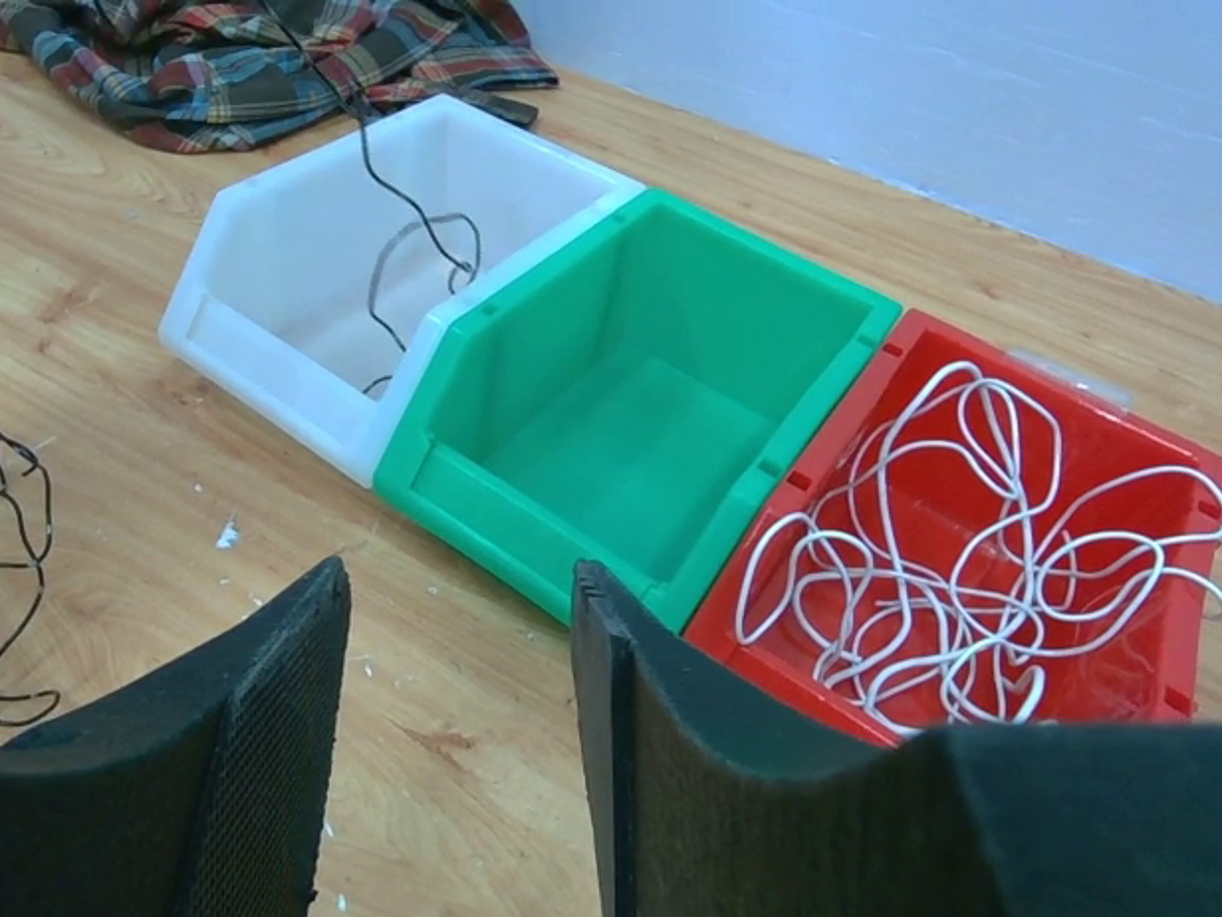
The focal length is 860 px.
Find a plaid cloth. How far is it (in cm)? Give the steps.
Location: (191, 74)
Edge pixels: (50, 76), (556, 76)
Size in pixels = 556 - 50 = 506 px
True size ≈ 33.1 cm
Distance = focal length · true size / size in pixels = 860 · 33.1 / 506 = 56.3 cm
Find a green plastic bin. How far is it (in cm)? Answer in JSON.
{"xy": [635, 386], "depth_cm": 40.2}
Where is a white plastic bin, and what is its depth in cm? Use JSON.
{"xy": [284, 352], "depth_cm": 33.2}
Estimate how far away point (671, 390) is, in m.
0.403
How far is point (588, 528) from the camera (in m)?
0.342
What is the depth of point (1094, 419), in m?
0.306
